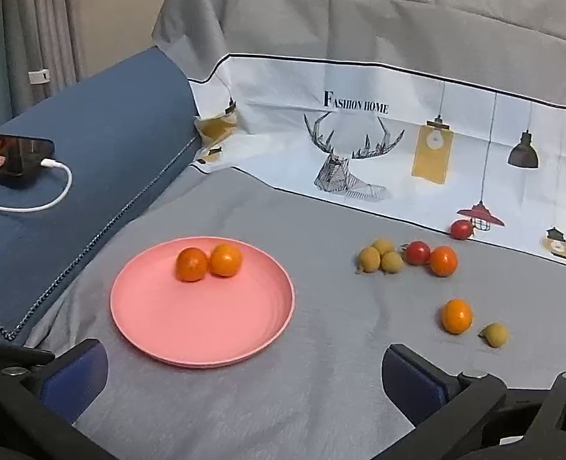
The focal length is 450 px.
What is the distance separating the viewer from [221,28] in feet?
2.452

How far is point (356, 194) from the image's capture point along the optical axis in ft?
2.307

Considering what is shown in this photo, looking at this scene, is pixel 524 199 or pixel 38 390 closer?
pixel 38 390

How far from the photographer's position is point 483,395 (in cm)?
8.1

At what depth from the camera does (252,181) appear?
27.78 inches

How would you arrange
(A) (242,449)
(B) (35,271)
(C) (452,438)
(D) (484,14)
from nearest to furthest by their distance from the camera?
(C) (452,438) < (A) (242,449) < (B) (35,271) < (D) (484,14)

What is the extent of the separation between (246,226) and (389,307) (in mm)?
223

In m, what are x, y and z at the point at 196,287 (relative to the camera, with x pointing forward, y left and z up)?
(0.503, 0.098, -0.065)

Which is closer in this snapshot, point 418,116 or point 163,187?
point 163,187

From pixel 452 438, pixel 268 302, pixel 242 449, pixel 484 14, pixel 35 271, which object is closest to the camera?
pixel 452 438

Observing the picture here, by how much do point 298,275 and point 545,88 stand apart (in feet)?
1.813

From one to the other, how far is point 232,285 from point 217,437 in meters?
0.190

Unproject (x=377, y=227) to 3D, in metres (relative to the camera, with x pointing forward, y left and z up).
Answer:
(0.637, -0.134, 0.004)

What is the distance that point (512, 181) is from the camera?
70.6cm

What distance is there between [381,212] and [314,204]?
10.1cm

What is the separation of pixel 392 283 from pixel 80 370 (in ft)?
1.567

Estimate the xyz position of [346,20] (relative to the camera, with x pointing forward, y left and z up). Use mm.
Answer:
(715, -114, 359)

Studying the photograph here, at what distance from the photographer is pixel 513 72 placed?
67.6 cm

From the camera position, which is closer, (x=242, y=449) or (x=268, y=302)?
(x=242, y=449)

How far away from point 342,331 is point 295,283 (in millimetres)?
91

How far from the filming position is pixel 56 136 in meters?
0.490

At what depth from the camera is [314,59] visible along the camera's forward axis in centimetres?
75.5

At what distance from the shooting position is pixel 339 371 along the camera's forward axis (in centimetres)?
43.1
